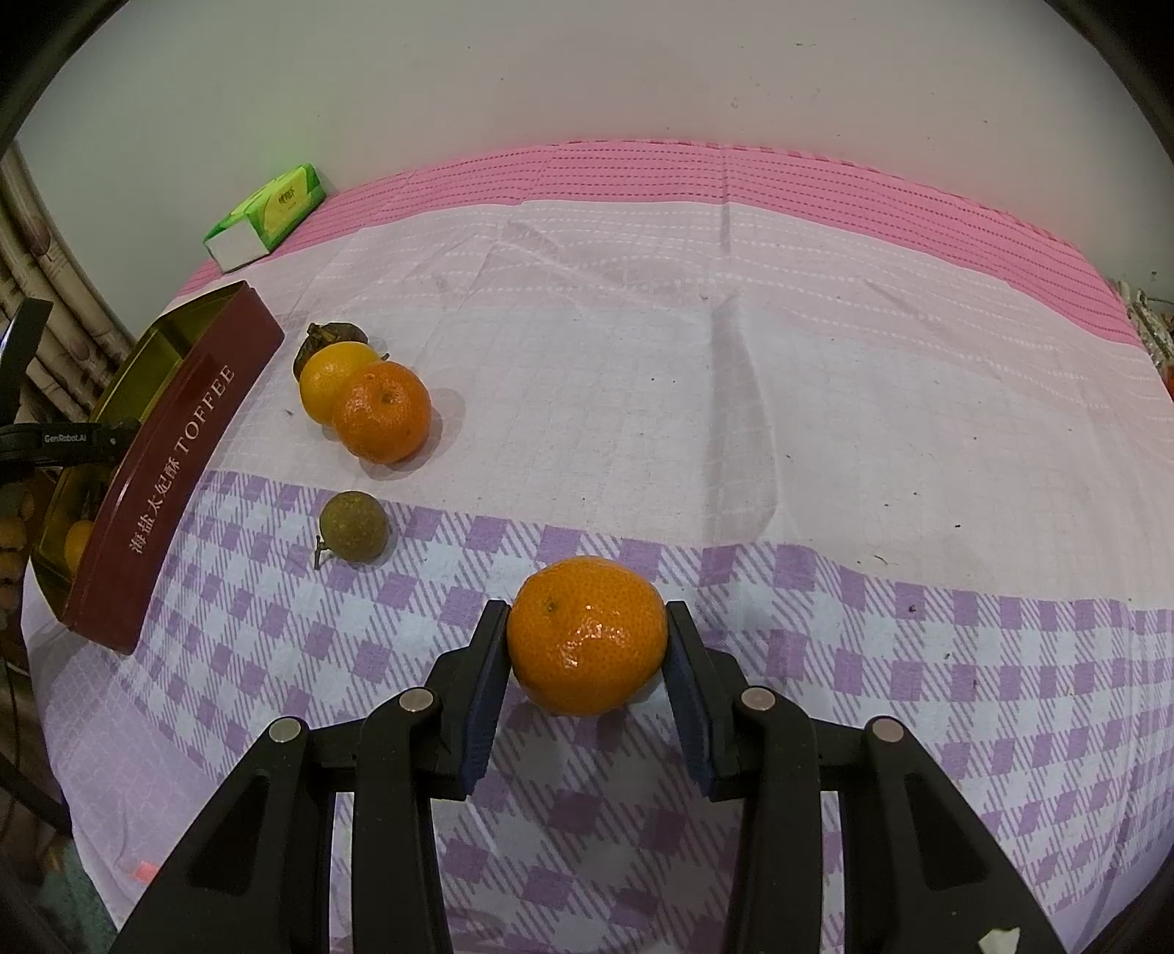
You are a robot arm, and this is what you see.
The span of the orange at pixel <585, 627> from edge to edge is 3.7 cm.
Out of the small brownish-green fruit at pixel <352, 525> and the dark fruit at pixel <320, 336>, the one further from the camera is the dark fruit.
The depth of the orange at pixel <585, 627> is 9.4 cm.
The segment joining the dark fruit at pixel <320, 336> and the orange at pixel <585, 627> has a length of 18.9 cm.
